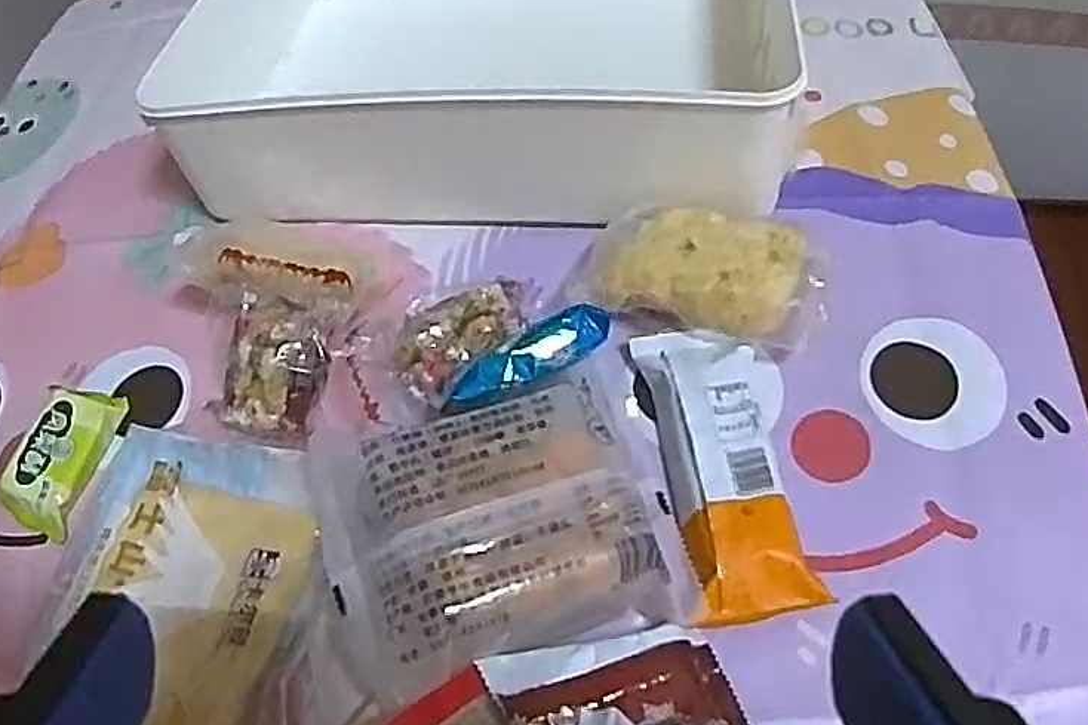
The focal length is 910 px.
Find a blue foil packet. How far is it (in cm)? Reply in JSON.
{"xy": [566, 335], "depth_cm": 33.2}
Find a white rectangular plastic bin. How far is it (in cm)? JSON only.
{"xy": [501, 40], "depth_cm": 53.7}
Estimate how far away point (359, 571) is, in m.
0.298
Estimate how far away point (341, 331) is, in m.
0.372
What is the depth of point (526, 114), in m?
0.372
